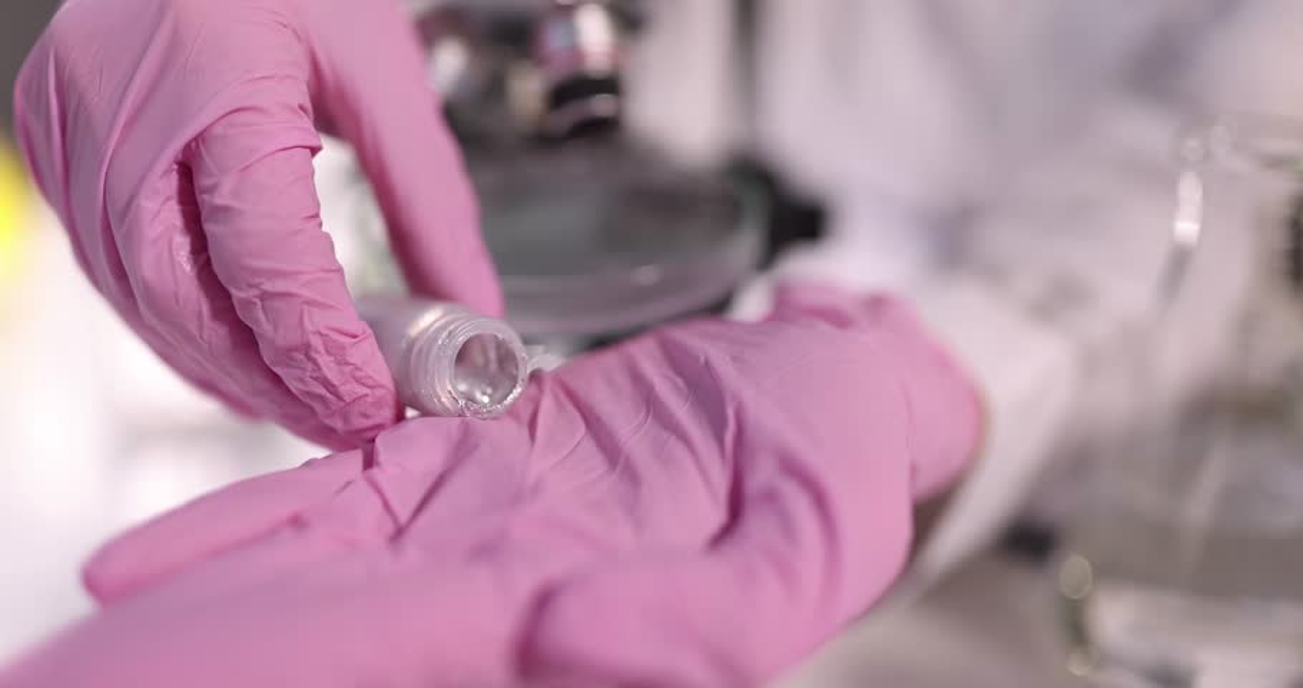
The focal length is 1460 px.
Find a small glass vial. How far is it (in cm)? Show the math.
Position in the image: (447, 356)
Edge pixels: (358, 311), (520, 392)
Span in the image = √((520 − 358)² + (392 − 311)²) = 181 px
Real span ≈ 2.6 cm
Depth = focal length × real span / span in the image = 1460 × 2.6 / 181 = 21.0 cm
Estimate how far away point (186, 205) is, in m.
0.200
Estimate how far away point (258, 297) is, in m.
0.195
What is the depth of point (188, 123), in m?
0.193
